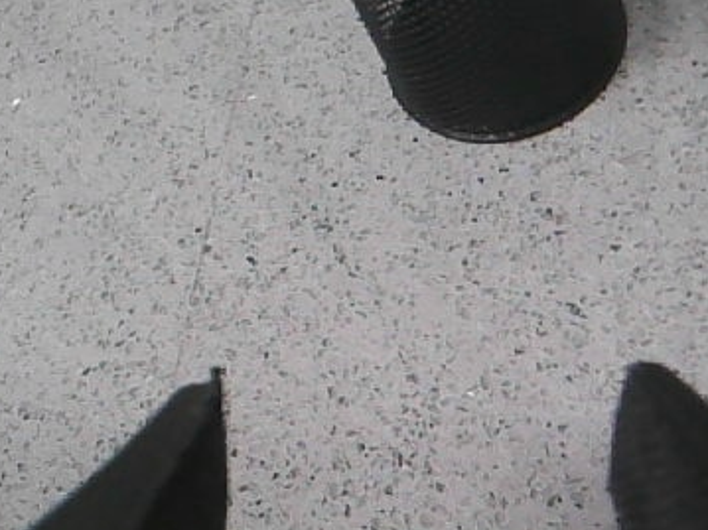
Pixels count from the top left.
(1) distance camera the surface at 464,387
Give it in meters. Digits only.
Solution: 0.274
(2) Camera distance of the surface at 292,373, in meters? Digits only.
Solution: 0.294
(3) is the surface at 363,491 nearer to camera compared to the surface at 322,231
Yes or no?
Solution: yes
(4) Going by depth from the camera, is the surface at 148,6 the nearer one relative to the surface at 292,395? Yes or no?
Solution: no
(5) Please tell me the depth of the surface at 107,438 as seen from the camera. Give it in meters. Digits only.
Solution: 0.305
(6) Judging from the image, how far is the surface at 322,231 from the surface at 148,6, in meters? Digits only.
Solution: 0.138
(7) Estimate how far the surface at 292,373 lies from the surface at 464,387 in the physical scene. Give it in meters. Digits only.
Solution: 0.053
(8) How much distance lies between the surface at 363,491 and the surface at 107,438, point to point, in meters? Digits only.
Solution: 0.085
